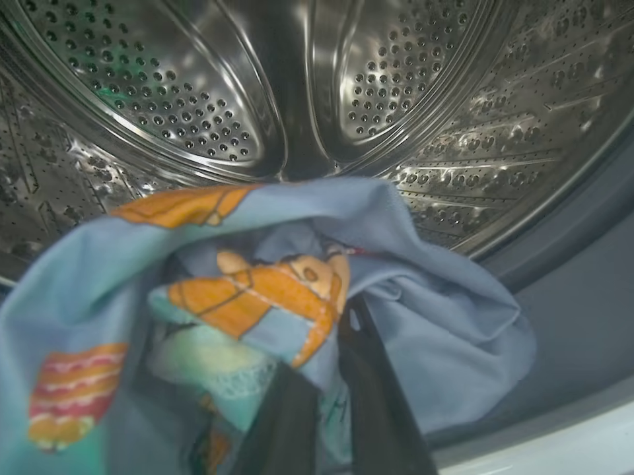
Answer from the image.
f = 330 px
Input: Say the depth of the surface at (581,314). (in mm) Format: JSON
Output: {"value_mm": 124}
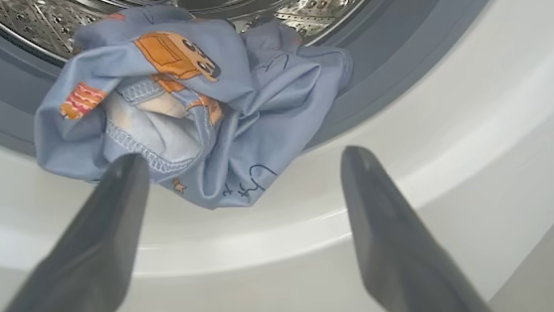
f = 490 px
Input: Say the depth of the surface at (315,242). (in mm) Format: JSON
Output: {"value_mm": 342}
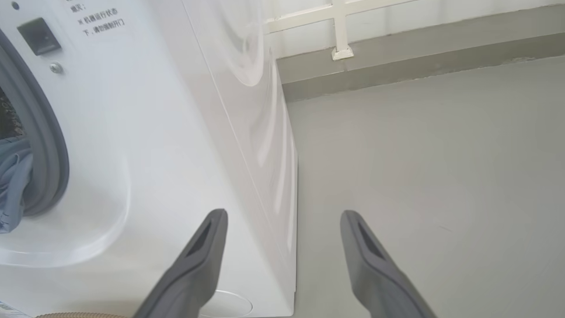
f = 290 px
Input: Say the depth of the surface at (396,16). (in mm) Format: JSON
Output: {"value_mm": 919}
